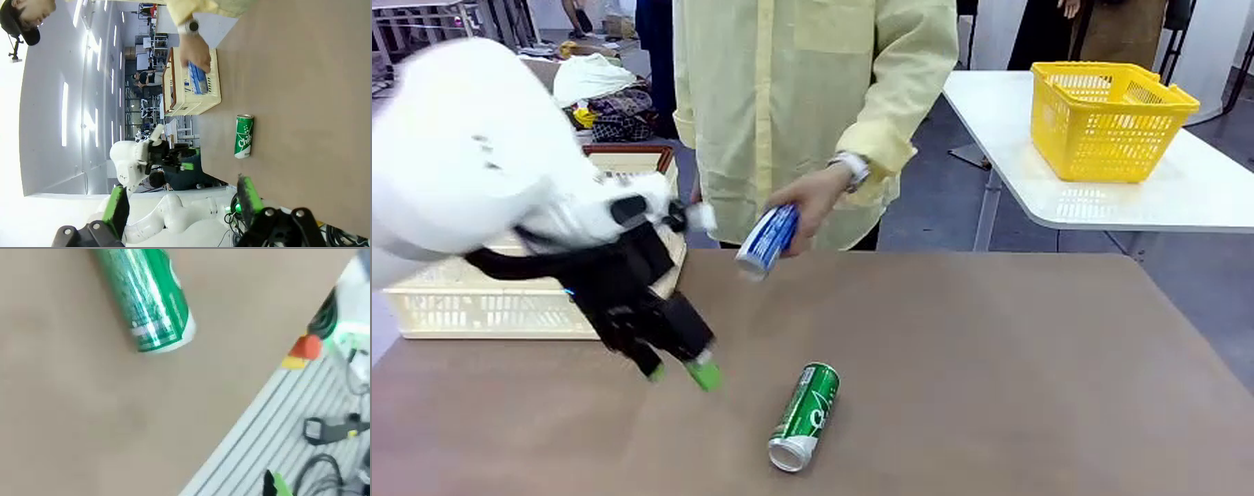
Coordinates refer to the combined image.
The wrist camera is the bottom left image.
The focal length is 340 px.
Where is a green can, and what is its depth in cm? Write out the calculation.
Position in the image: (137, 265)
Edges: (107, 280), (169, 255)
Span in the image = √((169 - 107)² + (280 - 255)²) = 67 px
Physical span ≈ 5.1 cm
Distance from the camera = focal length × physical span / span in the image = 340 × 5.1 / 67 = 25.9 cm
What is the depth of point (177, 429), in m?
0.325
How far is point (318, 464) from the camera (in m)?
0.655
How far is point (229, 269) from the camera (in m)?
0.324
